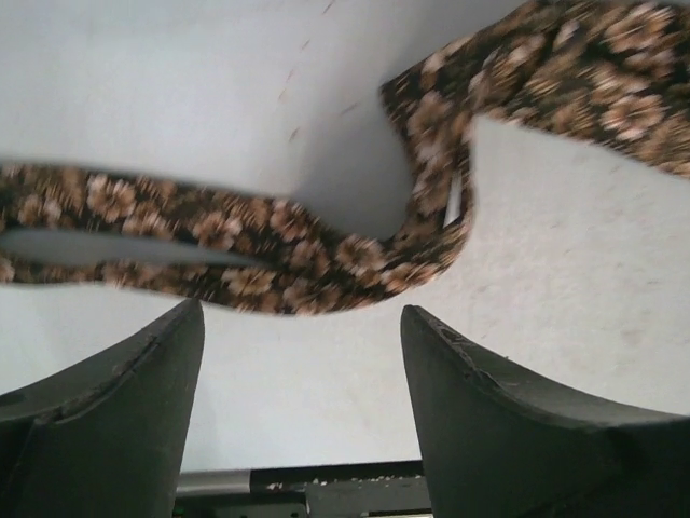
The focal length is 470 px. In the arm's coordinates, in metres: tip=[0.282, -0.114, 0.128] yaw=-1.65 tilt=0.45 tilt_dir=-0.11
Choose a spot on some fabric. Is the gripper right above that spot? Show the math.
Fabric: at (623, 76)
Going straight down, the gripper lands at: (296, 205)
Offset right in the picture: about 0.151 m
Offset up in the picture: about 0.067 m
Picture right, in the arm's axes = (cos(yaw), sin(yaw)) = (cos(-1.65), sin(-1.65)) = (-0.079, -0.997)
Picture up, in the arm's axes = (-sin(yaw), cos(yaw)) = (0.997, -0.079)
Move = offset right * picture right + offset up * picture up = 0.151 * (-0.079, -0.997) + 0.067 * (0.997, -0.079) = (0.055, -0.156) m
Goal = tip + move = (0.282, -0.114) + (0.055, -0.156) = (0.337, -0.270) m
Length of the move = sqrt(0.055^2 + (-0.156)^2) = 0.165 m
Lined up (within 0.02 m)? 0.165 >= 0.02, so no
